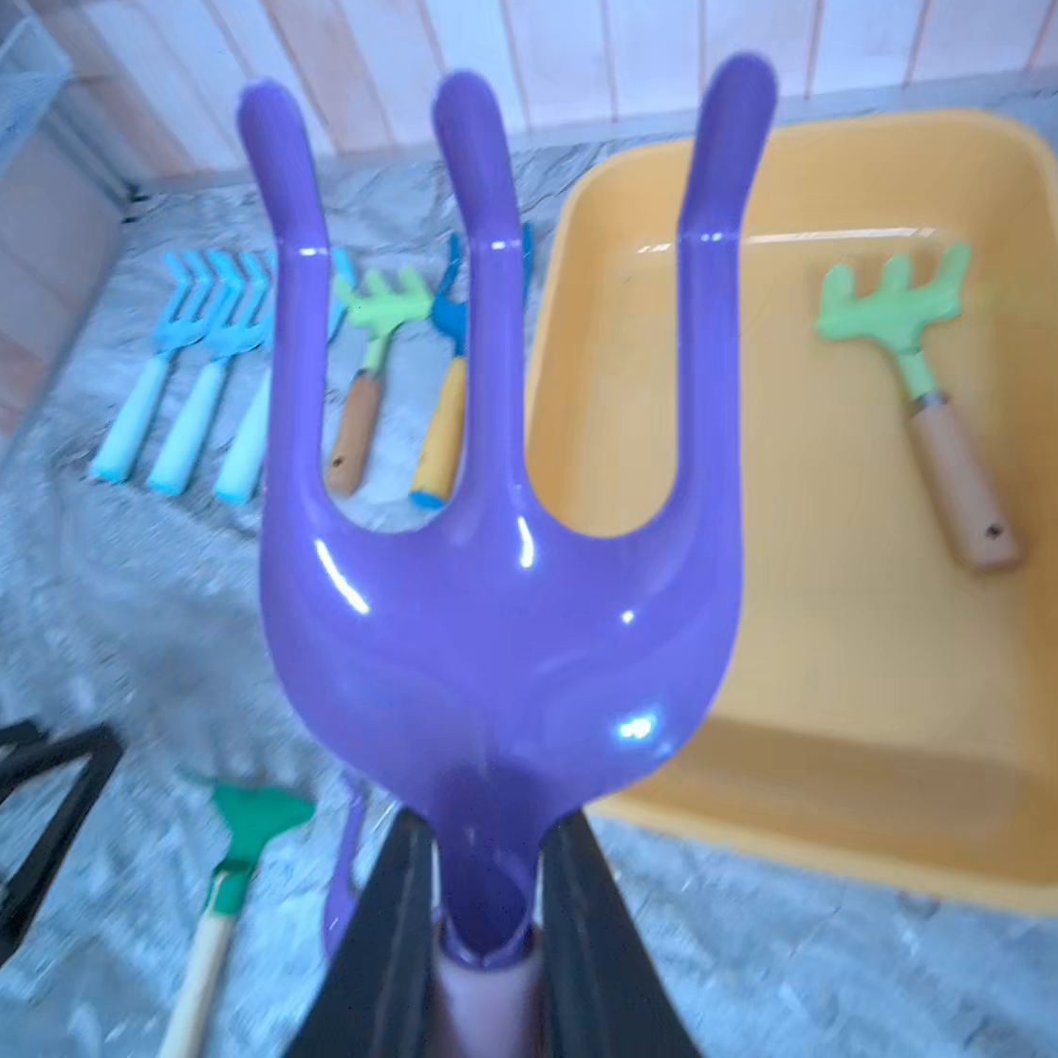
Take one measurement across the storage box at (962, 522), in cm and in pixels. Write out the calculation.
True size: about 32.4 cm
Edge pixels: (871, 882), (1055, 159)
Size in pixels = sqrt((1055 - 871)^2 + (882 - 159)^2) = 746 px
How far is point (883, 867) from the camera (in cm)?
22.6
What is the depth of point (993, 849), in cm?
25.3
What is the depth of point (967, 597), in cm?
30.6
